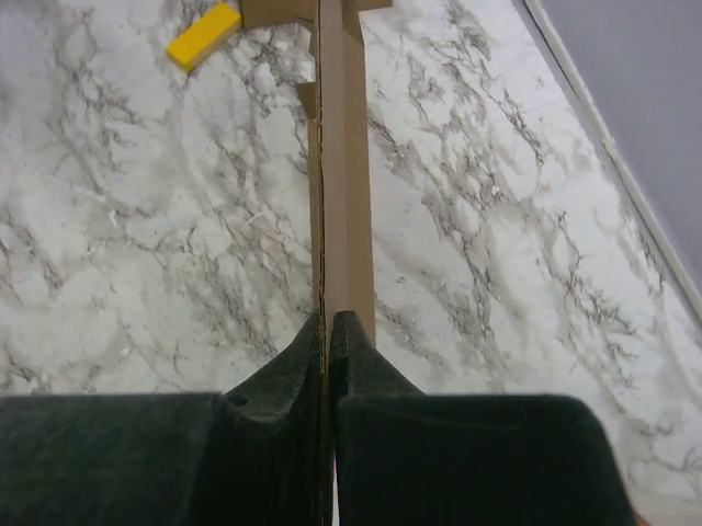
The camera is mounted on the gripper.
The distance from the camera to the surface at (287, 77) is 47.5 cm.
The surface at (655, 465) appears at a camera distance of 42.3 cm.
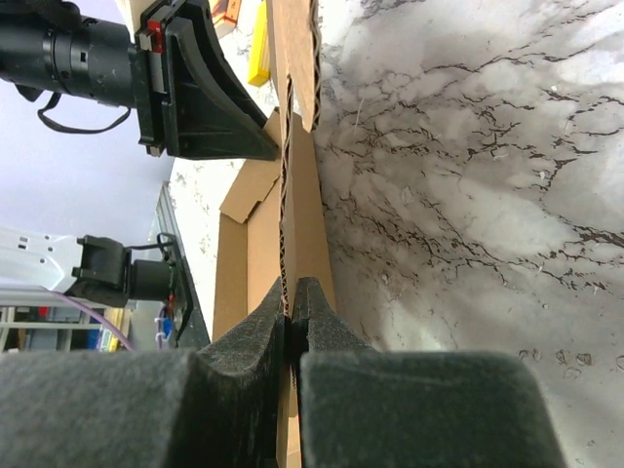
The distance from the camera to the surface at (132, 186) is 79.5 cm.
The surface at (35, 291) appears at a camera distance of 75.7 cm.
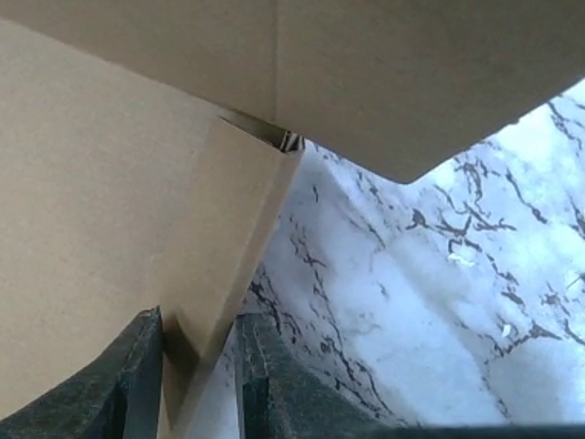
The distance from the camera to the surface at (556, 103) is 16.2 cm.
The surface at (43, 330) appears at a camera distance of 17.7 cm.
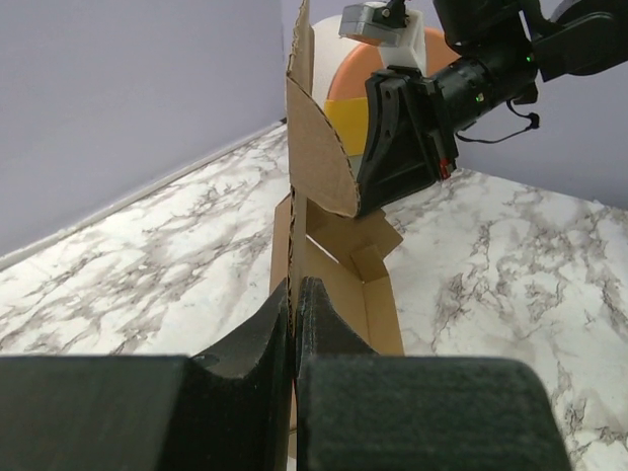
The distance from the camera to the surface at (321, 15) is 79.8 cm.
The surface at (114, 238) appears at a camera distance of 56.5 cm.
